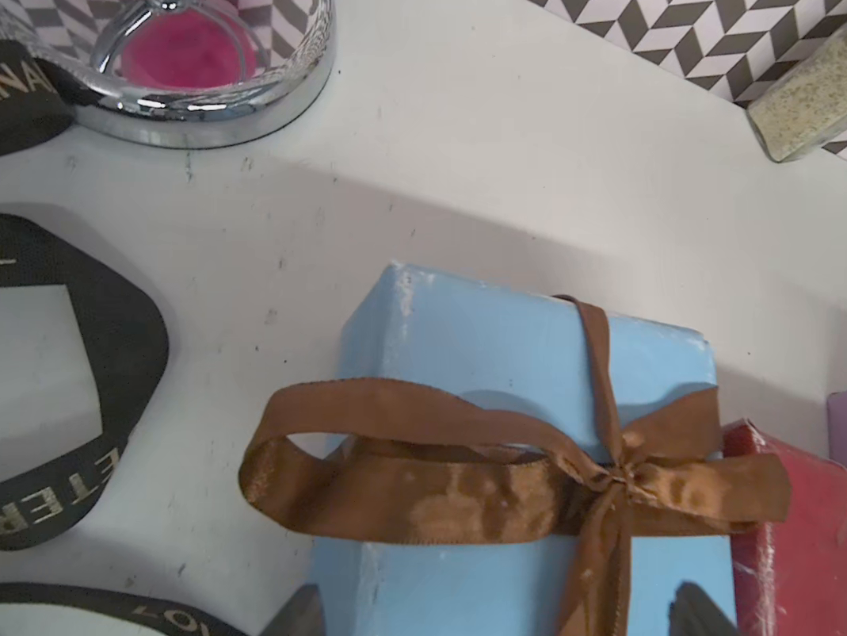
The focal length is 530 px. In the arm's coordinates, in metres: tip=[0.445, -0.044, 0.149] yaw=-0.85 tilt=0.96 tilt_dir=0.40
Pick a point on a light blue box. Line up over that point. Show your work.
Light blue box: pixel (438, 615)
Spot straight below the gripper: (371, 570)
Error right in the image ≈ 0.019 m
Error up in the image ≈ -0.010 m
Image right, in the arm's axes = (cos(yaw), sin(yaw)) = (cos(-0.85), sin(-0.85)) = (0.660, -0.751)
Image up, in the arm's axes = (-sin(yaw), cos(yaw)) = (0.751, 0.660)
Move = error right × image right + error up × image up = 0.019 × (0.660, -0.751) + (-0.010) × (0.751, 0.660) = (0.005, -0.021) m
Goal = tip + move = (0.445, -0.044) + (0.005, -0.021) = (0.450, -0.065) m
Length of the move = √(0.005² + (-0.021)²) = 0.022 m
Lined up before moving (within 0.02 m)? 0.022 ≥ 0.02, so no
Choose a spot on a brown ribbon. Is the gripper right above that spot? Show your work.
Brown ribbon: pixel (444, 470)
Spot straight below the gripper: (371, 570)
Error right in the image ≈ 0.017 m
Error up in the image ≈ 0.024 m
Image right, in the arm's axes = (cos(yaw), sin(yaw)) = (cos(-0.85), sin(-0.85)) = (0.660, -0.751)
Image up, in the arm's axes = (-sin(yaw), cos(yaw)) = (0.751, 0.660)
Move = error right × image right + error up × image up = 0.017 × (0.660, -0.751) + 0.024 × (0.751, 0.660) = (0.029, 0.003) m
Goal = tip + move = (0.445, -0.044) + (0.029, 0.003) = (0.474, -0.041) m
Length of the move = √(0.029² + 0.003²) = 0.029 m
Lined up (within 0.02 m)? 0.029 ≥ 0.02, so no
